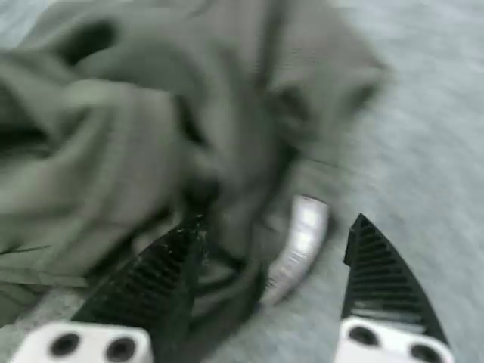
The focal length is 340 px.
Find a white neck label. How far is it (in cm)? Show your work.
Location: (299, 235)
Opposite edges: (281, 299), (315, 199)
Size in the image = √((315 - 281)² + (299 - 199)²) = 106 px
True size ≈ 5.4 cm
Depth = focal length × true size / size in the image = 340 × 5.4 / 106 = 17.3 cm
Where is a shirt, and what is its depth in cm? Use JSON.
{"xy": [151, 113], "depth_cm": 13.5}
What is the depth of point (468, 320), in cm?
18.5
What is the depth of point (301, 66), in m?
0.147
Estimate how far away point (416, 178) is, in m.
0.167
